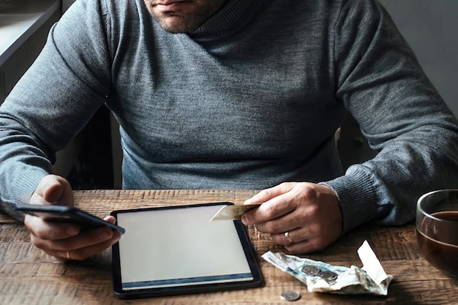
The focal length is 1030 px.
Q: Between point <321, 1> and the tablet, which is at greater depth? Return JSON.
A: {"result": "point <321, 1>"}
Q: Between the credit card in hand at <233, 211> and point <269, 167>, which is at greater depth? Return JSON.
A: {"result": "point <269, 167>"}
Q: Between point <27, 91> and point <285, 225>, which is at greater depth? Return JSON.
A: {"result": "point <27, 91>"}
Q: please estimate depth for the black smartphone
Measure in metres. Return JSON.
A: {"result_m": 1.26}
